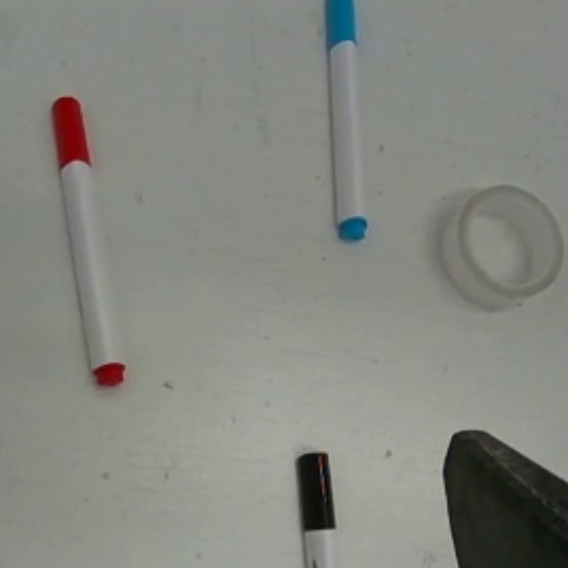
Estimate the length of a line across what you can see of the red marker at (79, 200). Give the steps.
Real size ≈ 12.4 cm
Opposite edges: (63, 98), (109, 387)
Size in the image = √((109 − 63)² + (387 − 98)²) = 293 px
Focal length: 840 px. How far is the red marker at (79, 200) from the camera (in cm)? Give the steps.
Depth = focal length × real size ÷ size in the image = 840 × 12.4 ÷ 293 = 35.5 cm
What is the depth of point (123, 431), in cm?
32.8
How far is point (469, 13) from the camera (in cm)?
40.3
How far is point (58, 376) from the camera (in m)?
0.328
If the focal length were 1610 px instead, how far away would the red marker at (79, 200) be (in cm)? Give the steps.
Depth = focal length × real size ÷ size in the image = 1610 × 12.4 ÷ 293 = 68.1 cm
